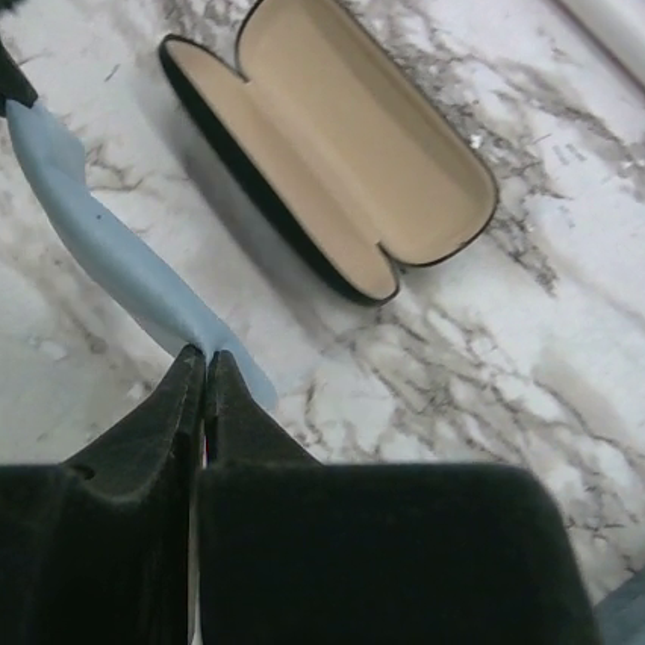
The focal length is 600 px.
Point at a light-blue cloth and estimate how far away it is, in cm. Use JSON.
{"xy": [106, 250], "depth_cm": 15.8}
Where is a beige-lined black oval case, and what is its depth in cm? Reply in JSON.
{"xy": [348, 161], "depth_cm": 30.9}
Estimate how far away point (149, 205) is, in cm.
29.3
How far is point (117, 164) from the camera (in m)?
0.298
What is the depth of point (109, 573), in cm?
5.0
